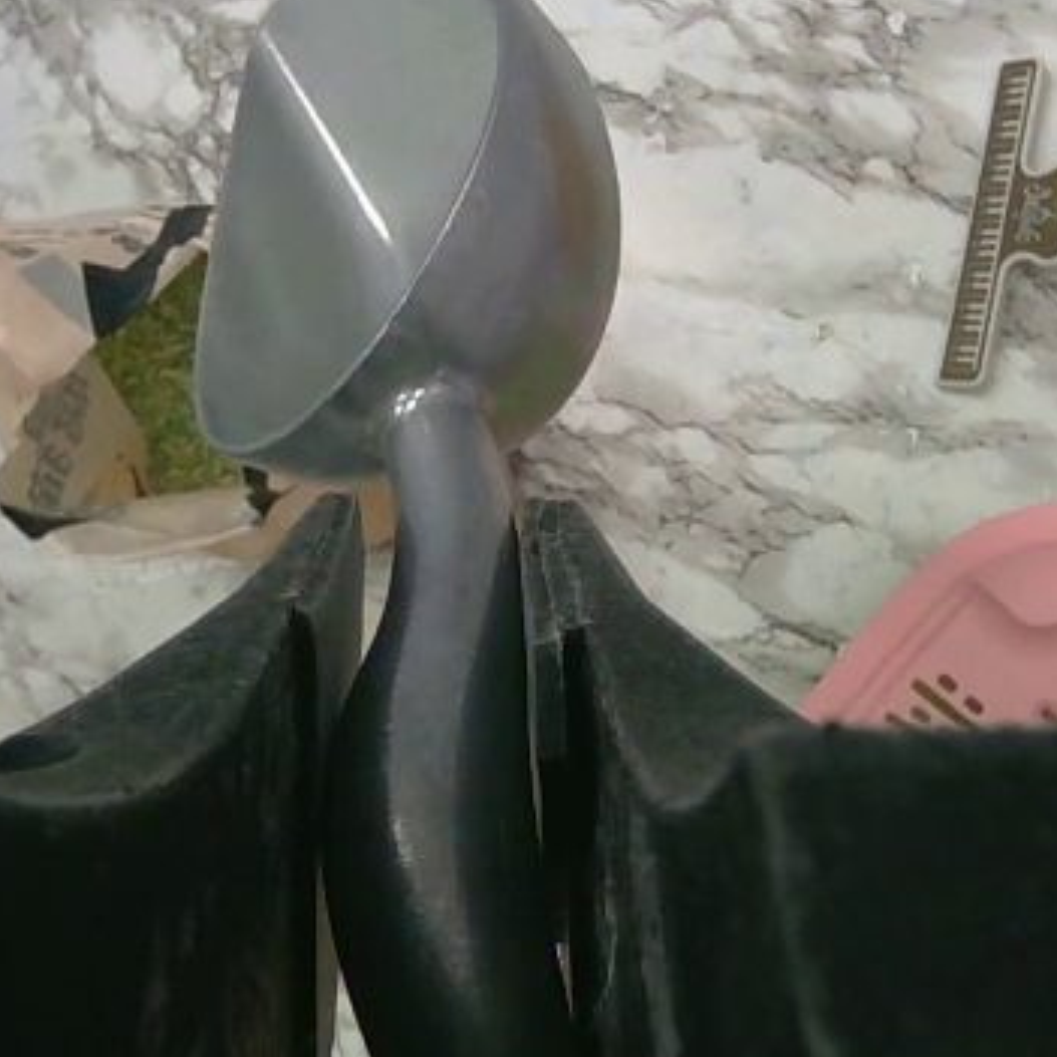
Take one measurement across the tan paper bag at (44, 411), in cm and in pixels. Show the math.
Real size ≈ 11.0 cm
Endpoints: (33, 225), (53, 537)
Size in the image = √((53 - 33)² + (537 - 225)²) = 313 px
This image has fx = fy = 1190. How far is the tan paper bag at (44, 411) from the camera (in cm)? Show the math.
Distance from the camera = focal length · real size / size in the image = 1190 · 11.0 / 313 = 41.8 cm
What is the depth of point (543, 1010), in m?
0.088
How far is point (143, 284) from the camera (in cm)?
41.3
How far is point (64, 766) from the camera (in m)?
0.067
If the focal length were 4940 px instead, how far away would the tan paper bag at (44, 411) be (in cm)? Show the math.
Distance from the camera = focal length · real size / size in the image = 4940 · 11.0 / 313 = 173.6 cm
